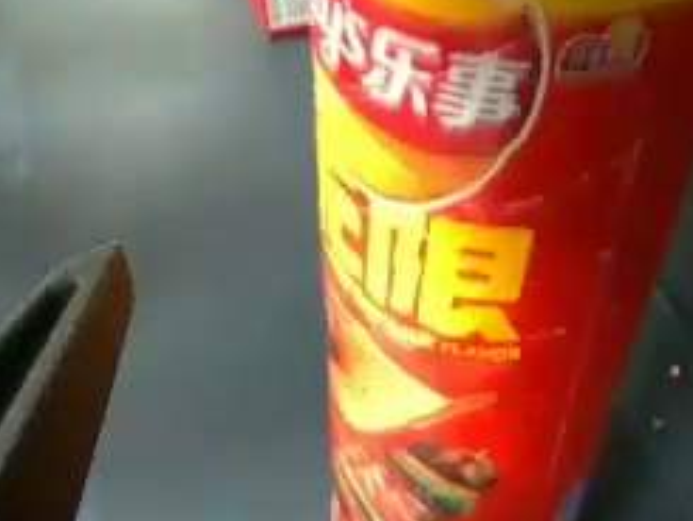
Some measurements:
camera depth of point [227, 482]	276 millimetres
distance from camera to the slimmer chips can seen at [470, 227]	140 millimetres
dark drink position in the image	no dark drink visible
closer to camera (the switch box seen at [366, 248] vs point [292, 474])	can't see any switch box
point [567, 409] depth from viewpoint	176 millimetres
